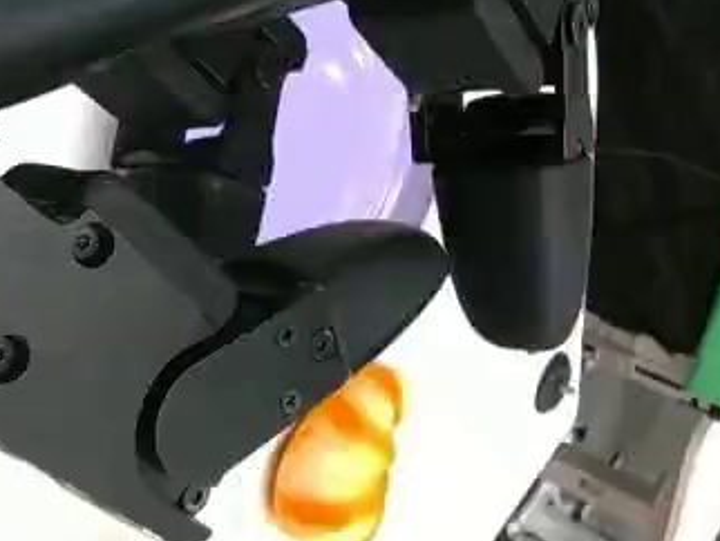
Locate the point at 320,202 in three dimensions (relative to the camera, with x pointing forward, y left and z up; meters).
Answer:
(0.421, 0.018, 0.033)

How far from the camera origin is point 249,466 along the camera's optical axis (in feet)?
1.470

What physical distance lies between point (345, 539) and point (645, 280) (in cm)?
66.1

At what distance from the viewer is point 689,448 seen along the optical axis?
3.341 feet

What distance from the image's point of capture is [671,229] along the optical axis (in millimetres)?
970

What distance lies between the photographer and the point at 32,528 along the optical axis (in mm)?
353

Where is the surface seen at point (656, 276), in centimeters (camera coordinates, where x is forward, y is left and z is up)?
(100.4, -34.5, -0.8)

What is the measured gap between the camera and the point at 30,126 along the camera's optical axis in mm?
293

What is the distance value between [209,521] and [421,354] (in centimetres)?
17.3

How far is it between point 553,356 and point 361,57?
16.16 inches

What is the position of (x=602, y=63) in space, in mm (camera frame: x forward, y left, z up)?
(942, -269, 230)

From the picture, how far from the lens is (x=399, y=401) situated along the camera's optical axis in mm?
492

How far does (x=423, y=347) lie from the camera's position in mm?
557

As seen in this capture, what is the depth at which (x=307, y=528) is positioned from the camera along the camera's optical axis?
1.494ft

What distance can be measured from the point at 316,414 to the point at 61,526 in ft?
0.442

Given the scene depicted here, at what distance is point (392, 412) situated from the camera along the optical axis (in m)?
0.486
